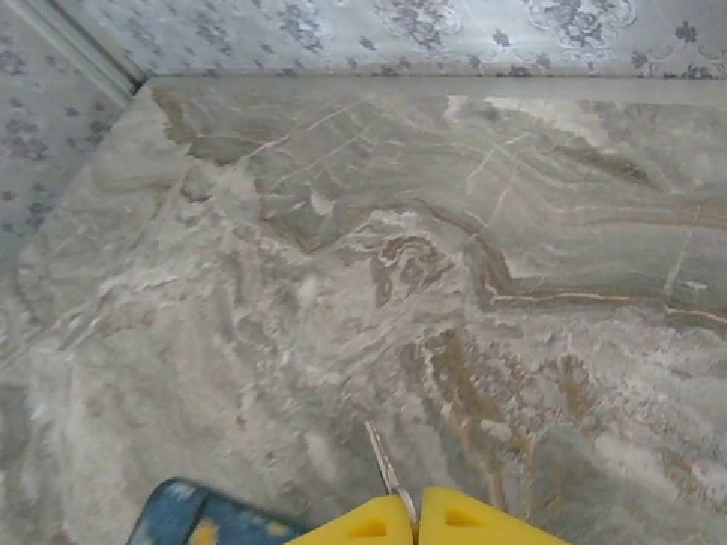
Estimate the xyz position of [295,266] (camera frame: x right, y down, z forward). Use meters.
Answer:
(-0.044, -0.004, 0.395)

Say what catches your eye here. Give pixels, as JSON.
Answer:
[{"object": "thin key", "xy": [388, 472]}]

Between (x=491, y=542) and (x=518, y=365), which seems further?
(x=518, y=365)

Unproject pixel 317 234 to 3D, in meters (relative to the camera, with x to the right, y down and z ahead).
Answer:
(-0.030, -0.025, 0.400)

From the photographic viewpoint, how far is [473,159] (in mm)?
365

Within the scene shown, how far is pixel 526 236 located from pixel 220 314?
0.213 metres

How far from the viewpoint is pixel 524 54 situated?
38.8cm

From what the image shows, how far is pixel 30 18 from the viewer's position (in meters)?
0.619

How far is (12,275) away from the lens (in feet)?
1.890

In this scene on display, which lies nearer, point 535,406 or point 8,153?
point 535,406

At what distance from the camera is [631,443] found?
238 mm

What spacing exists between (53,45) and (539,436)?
0.634 meters

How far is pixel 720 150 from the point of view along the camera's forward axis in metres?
0.286

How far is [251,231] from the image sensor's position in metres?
0.436

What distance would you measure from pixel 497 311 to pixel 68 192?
48.2cm

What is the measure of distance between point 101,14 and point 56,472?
17.44 inches

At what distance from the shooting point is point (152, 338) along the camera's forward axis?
42.9 cm

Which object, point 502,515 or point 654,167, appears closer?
point 502,515
